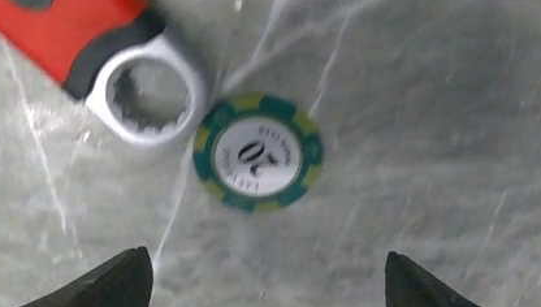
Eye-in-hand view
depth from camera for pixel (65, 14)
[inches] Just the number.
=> 5.7
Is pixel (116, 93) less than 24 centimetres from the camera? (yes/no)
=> Yes
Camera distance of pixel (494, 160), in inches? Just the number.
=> 7.0
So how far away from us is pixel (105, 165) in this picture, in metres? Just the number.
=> 0.179
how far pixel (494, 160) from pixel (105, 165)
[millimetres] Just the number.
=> 124
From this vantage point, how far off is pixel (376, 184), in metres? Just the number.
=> 0.182
